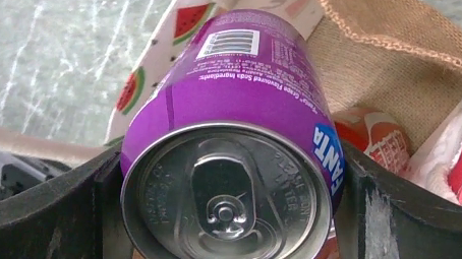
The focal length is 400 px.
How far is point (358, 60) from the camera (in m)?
0.297
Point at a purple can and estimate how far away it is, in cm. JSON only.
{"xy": [232, 162], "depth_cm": 10.1}
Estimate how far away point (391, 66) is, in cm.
28.5
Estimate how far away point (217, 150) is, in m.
0.102
